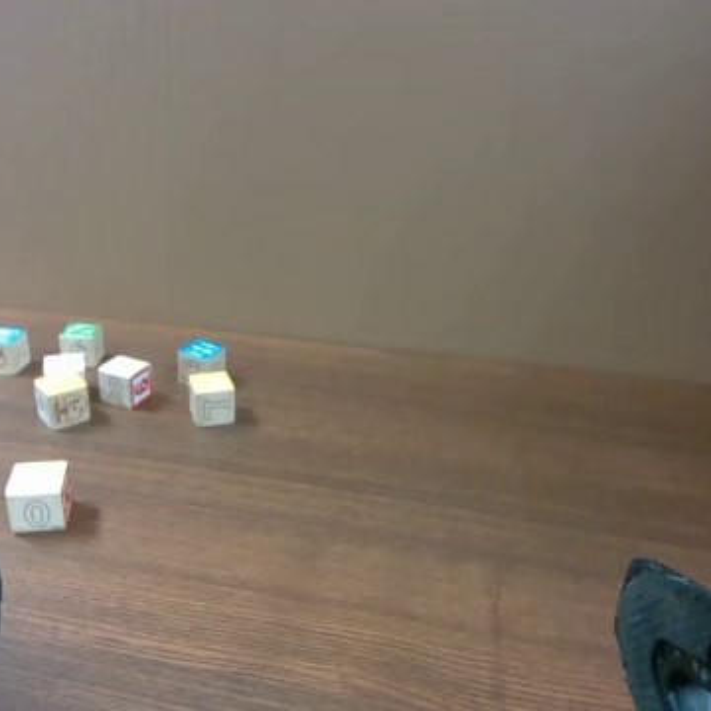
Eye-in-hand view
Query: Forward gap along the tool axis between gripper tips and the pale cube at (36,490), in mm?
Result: 221
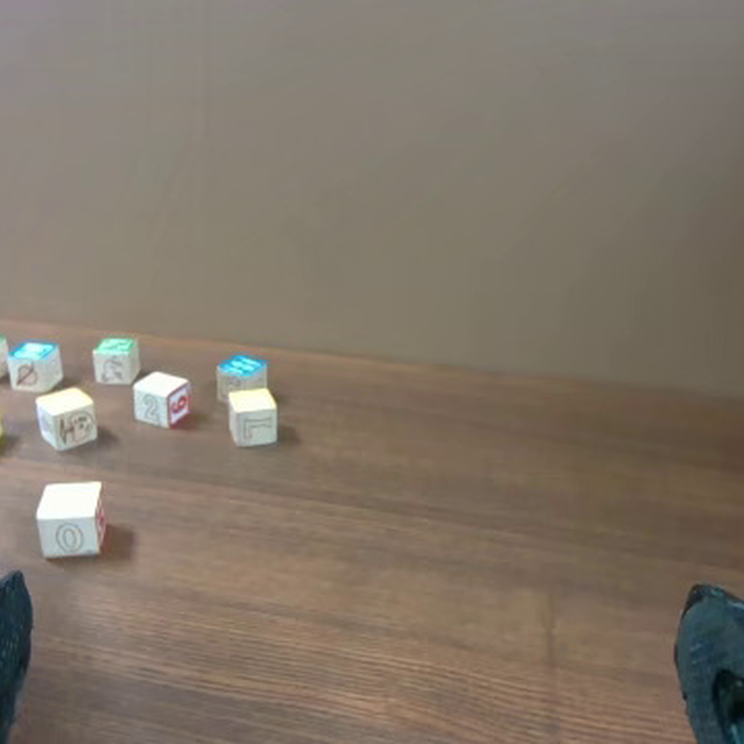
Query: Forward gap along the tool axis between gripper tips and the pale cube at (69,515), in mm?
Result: 221
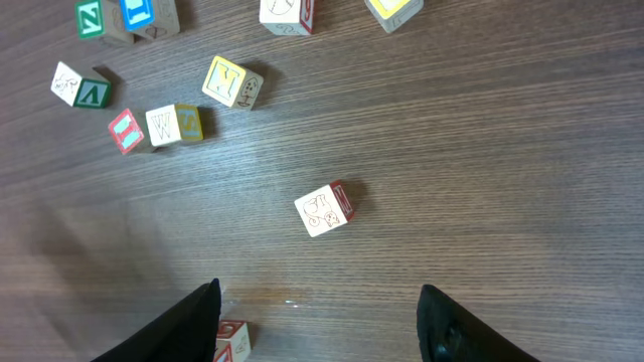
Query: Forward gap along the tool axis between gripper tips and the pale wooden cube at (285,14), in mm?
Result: 182
